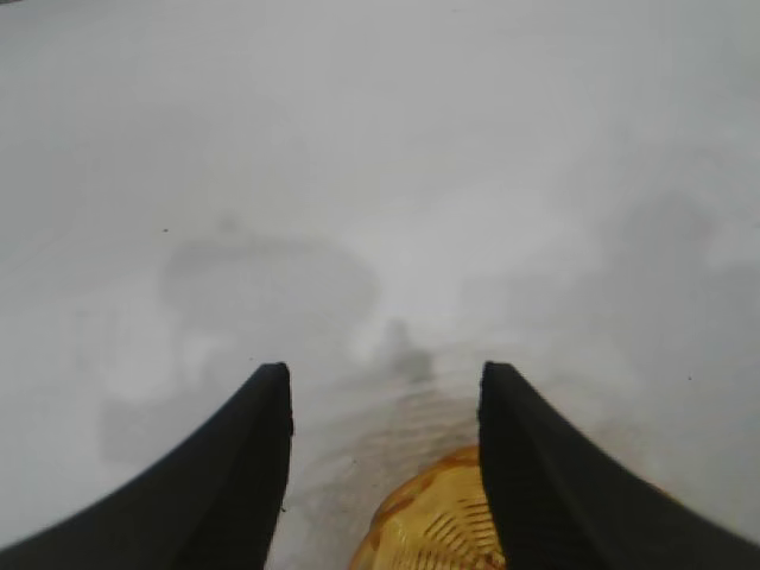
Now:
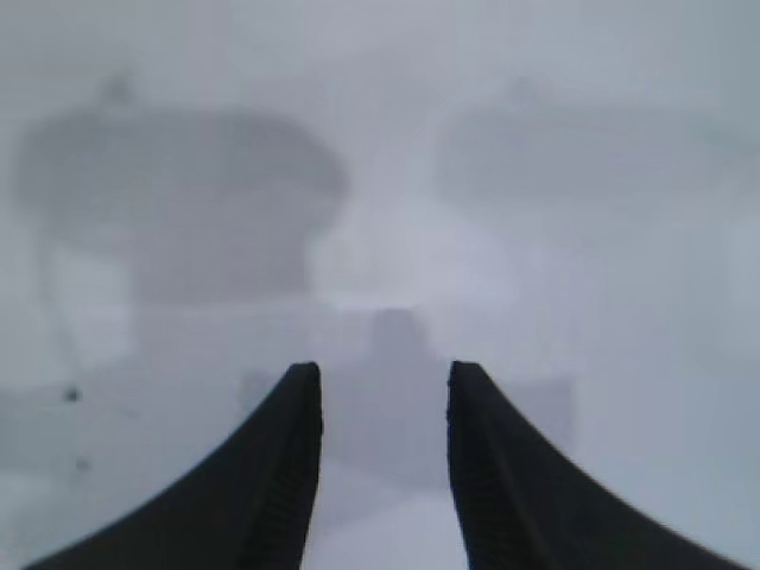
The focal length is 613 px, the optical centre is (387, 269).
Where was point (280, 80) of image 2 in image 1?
out of view
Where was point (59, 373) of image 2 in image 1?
out of view
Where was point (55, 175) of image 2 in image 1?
out of view
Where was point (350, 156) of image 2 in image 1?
out of view
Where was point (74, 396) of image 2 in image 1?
out of view
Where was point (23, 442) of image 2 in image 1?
out of view
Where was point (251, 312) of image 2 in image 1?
out of view
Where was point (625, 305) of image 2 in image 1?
out of view
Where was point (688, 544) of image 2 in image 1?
on the gripper
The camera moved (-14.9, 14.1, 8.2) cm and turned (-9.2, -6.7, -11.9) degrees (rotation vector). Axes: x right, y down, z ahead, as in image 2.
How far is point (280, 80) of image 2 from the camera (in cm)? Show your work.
Match in image 1: out of view, so can't triangulate
Depth: about 21.1 cm
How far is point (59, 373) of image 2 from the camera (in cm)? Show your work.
Match in image 1: out of view, so can't triangulate
Depth: about 22.4 cm
